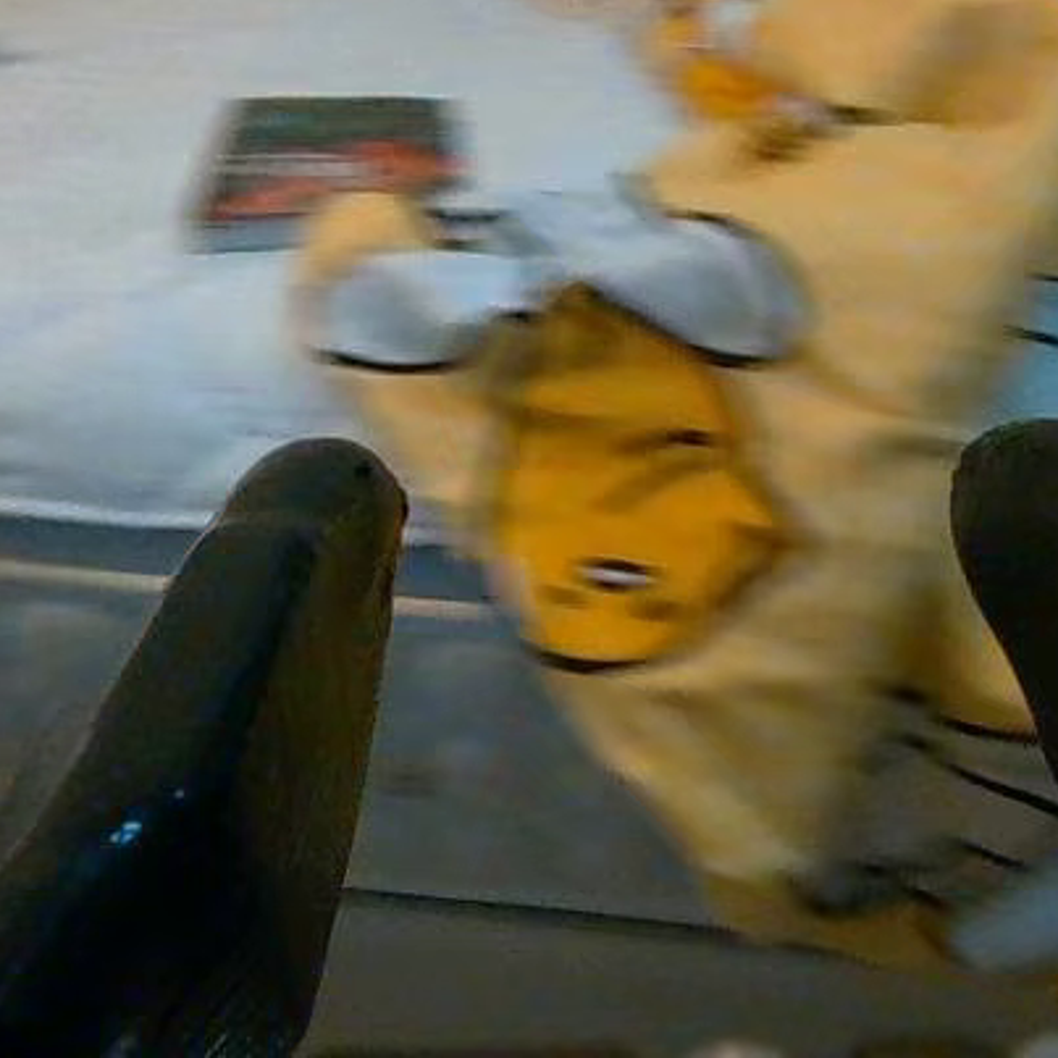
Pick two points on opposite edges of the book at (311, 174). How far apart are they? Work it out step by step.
Actual size ≈ 14.0 cm
Edge pixels: (208, 174), (458, 174)
Size in the image = 458 - 208 = 250 px
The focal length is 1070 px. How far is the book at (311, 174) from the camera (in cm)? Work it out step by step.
Distance = focal length · actual size / size in the image = 1070 · 14.0 / 250 = 59.9 cm
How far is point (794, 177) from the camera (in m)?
0.437
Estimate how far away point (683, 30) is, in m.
0.755
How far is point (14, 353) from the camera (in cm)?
50.1
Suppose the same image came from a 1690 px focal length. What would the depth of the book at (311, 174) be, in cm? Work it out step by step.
Distance = focal length · actual size / size in the image = 1690 · 14.0 / 250 = 94.6 cm
